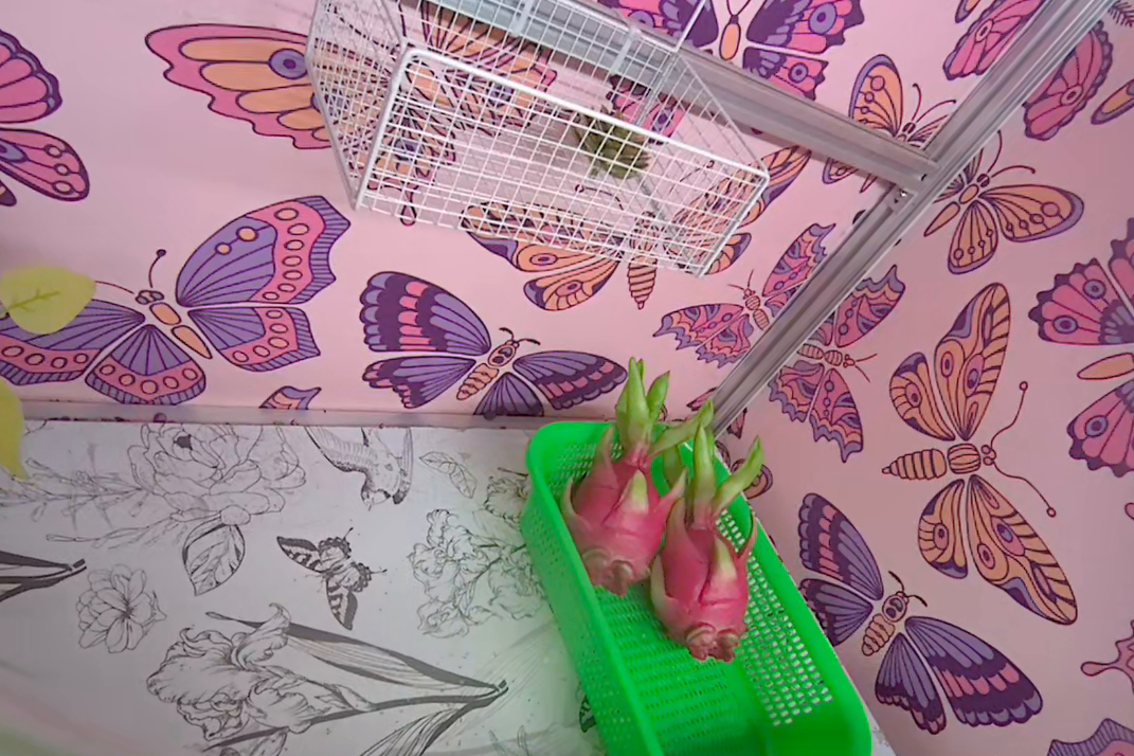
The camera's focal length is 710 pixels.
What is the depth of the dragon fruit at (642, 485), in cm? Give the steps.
Actual size: about 9.1 cm
Edge pixels: (594, 461), (676, 503)
Size in the image = sqrt((676 - 594)^2 + (503 - 461)^2) = 92 px
Distance from the camera = focal length * actual size / size in the image = 710 * 9.1 / 92 = 70.2 cm
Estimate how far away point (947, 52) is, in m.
0.690
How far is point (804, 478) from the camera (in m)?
0.938
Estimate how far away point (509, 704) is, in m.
0.611
